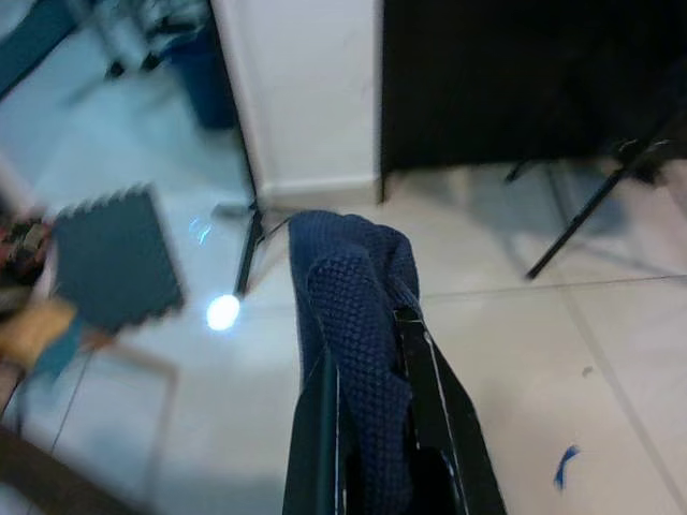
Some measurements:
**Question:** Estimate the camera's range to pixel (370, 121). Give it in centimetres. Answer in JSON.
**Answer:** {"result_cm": 105.1}

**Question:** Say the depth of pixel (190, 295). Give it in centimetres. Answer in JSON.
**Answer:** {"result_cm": 103.6}

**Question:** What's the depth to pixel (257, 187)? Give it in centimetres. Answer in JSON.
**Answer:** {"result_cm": 114.8}

